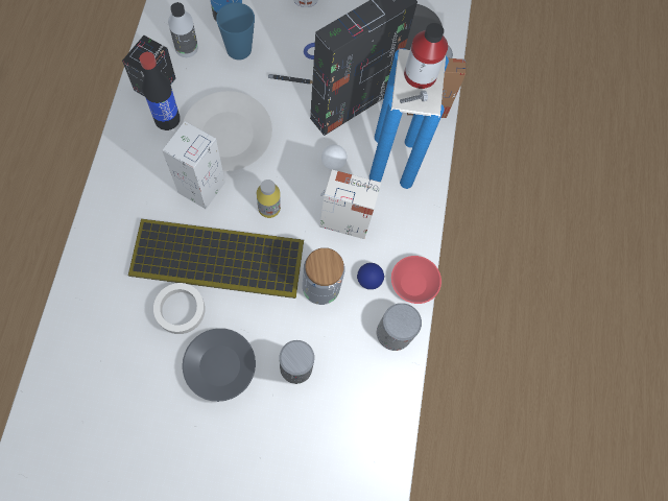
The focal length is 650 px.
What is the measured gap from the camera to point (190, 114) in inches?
58.09

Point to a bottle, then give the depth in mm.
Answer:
(268, 198), 1342 mm

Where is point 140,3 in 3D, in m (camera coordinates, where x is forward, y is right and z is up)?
(2.567, -0.777, 0.992)

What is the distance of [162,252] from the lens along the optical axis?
136.4 cm

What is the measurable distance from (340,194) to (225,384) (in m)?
0.44

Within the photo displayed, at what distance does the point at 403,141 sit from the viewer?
1.51 metres

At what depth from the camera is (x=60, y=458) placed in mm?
1228

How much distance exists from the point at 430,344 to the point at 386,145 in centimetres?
104.8

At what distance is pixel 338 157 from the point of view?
4.679 ft

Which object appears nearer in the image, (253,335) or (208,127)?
(253,335)

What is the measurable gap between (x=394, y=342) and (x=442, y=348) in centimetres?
94.9

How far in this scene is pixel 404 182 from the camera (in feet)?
4.74

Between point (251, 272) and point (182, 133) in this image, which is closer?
point (182, 133)

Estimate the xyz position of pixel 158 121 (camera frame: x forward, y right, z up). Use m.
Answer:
(1.448, -0.397, 0.292)

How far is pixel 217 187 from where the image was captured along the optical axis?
1.42m

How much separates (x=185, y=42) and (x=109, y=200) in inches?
16.26

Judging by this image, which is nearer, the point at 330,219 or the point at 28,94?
the point at 330,219

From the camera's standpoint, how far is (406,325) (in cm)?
125.1
